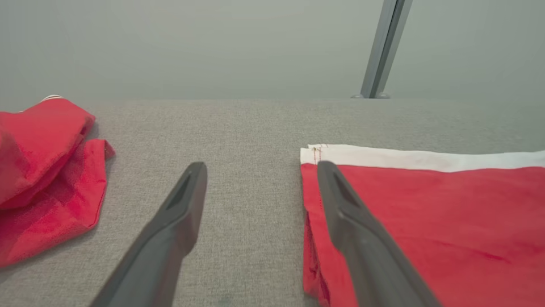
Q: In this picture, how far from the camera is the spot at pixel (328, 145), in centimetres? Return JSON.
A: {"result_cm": 26.0}
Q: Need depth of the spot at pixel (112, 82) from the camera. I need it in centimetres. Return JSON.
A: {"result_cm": 62.0}
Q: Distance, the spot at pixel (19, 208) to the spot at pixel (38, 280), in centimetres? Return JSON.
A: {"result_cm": 5.0}
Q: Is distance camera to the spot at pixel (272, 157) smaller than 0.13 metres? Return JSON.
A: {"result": false}
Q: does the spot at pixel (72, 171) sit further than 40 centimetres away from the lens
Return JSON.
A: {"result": false}
